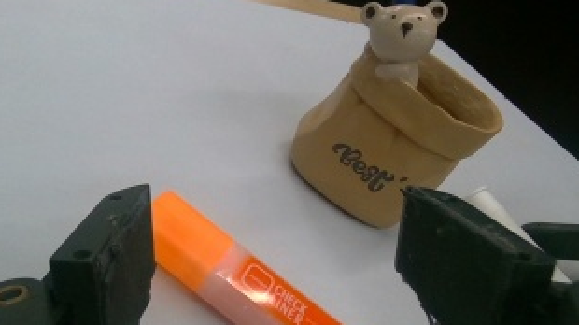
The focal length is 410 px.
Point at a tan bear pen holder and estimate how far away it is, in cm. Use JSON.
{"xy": [387, 135], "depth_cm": 19.4}
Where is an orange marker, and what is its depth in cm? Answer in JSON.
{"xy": [253, 296], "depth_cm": 15.1}
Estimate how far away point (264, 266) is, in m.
0.16
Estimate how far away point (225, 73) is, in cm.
28.5
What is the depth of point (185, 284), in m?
0.16
